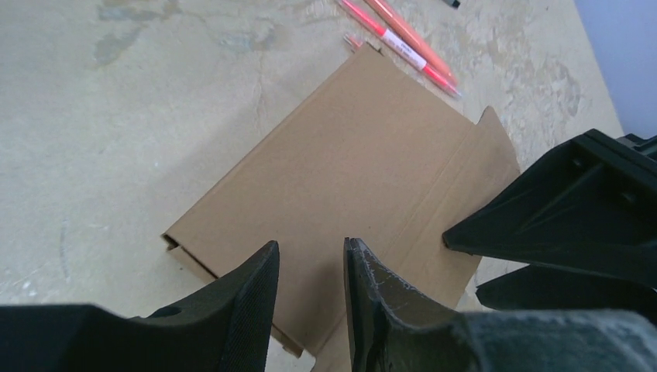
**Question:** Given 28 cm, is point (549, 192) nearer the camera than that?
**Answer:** Yes.

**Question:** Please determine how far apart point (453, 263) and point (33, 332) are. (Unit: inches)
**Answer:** 7.4 in.

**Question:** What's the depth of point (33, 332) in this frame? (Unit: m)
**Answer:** 0.032 m.

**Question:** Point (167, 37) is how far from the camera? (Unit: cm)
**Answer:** 21.5 cm.

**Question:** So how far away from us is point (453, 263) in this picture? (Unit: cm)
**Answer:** 19.0 cm.

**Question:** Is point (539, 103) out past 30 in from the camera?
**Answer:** No.

